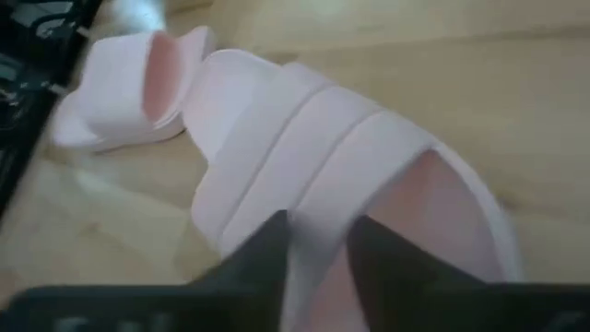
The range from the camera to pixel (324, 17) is 24.4 cm.
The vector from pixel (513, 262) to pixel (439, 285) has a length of 8.7 cm.
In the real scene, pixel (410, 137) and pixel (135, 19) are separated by 50.0 cm, point to point.
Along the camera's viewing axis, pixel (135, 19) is 45.2 cm out.
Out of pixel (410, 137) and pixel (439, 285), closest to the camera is pixel (439, 285).
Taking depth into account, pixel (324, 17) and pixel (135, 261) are 27.7 cm apart.
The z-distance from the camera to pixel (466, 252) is 12.1 cm.
